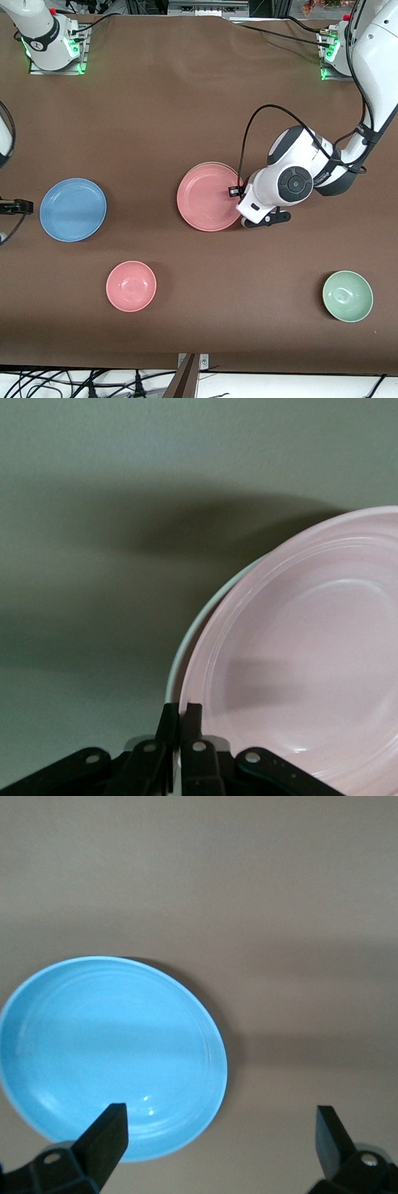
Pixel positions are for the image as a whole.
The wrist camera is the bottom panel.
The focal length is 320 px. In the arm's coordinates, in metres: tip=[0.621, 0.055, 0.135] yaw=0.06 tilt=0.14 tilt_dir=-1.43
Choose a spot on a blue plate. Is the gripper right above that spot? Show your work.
Blue plate: at (112, 1057)
Where the gripper would land: (230, 1024)
Offset right in the image ≈ -0.110 m
Offset up in the image ≈ -0.028 m
Image right, in the arm's axes = (cos(yaw), sin(yaw)) = (cos(0.06), sin(0.06)) = (0.998, 0.060)
Image up, in the arm's axes = (-sin(yaw), cos(yaw)) = (-0.060, 0.998)
Move = offset right × image right + offset up × image up = -0.110 × (0.998, 0.060) + (-0.028) × (-0.060, 0.998) = (-0.108, -0.035) m
Goal = tip + move = (0.621, 0.055) + (-0.108, -0.035) = (0.513, 0.020) m
Length of the move = √((-0.108)² + (-0.035)²) = 0.114 m
Lined up (within 0.02 m)? 0.114 ≥ 0.02, so no
